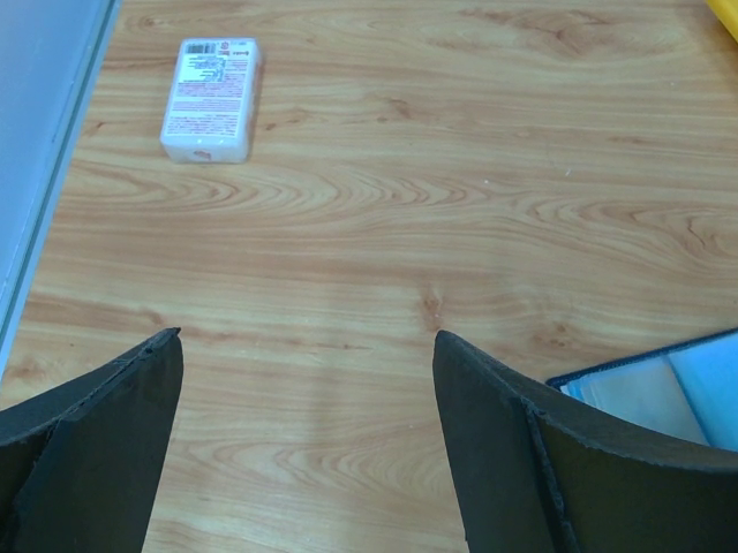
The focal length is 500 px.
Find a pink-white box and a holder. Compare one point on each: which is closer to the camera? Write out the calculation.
Pink-white box: at (209, 83), depth: about 42.1 cm
Holder: at (724, 386), depth: about 32.4 cm
Compare the depths: 32.4 < 42.1
Closer to the camera: holder
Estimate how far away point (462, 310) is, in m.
0.365
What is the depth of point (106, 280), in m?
0.401
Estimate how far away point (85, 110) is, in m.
0.468
